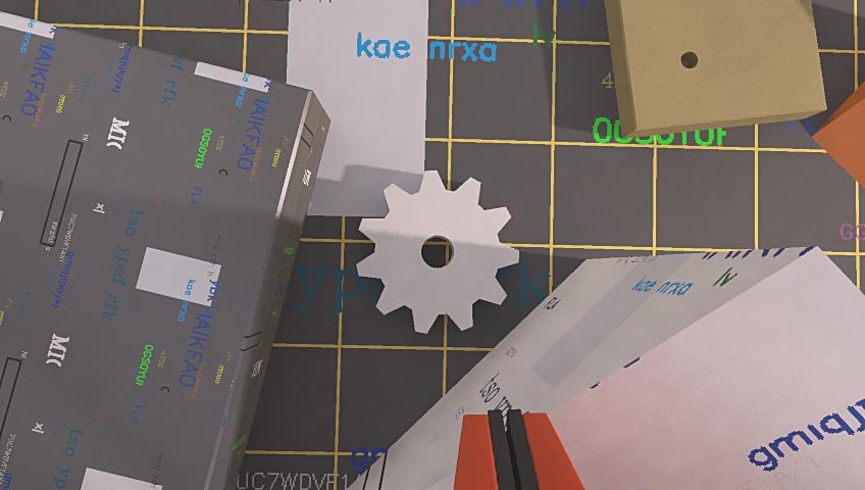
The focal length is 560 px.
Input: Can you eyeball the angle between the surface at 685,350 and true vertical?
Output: 58 degrees
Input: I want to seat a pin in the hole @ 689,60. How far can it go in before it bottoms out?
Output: 0.6 cm
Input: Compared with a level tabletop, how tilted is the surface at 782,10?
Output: 0 degrees
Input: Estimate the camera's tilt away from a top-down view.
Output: 3 degrees
